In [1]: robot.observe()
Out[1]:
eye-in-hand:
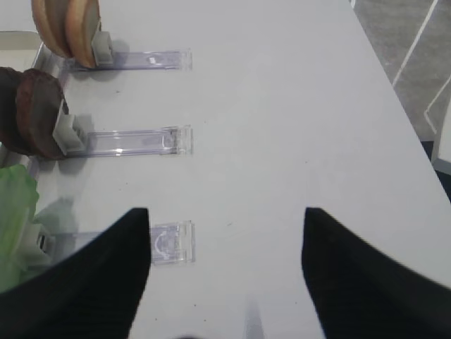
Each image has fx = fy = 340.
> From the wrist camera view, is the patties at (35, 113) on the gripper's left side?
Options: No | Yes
Yes
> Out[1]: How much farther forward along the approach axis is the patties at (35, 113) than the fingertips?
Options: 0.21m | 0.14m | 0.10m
0.21m
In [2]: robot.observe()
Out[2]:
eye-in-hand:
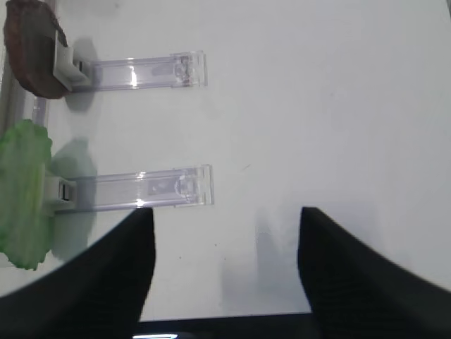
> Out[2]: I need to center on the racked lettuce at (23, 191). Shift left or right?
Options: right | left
left
